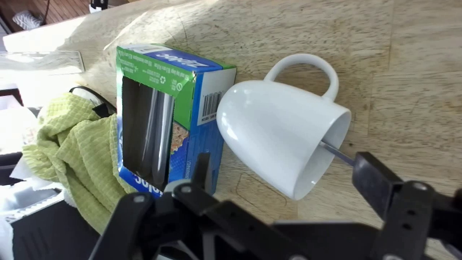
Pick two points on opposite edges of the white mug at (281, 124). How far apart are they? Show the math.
Real size ≈ 12.5 cm
Opposite edges: (248, 166), (329, 64)
Size in the image = √((329 − 248)² + (166 − 64)²) = 130 px
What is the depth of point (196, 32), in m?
0.34
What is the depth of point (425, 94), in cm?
22.8
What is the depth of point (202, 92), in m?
0.28
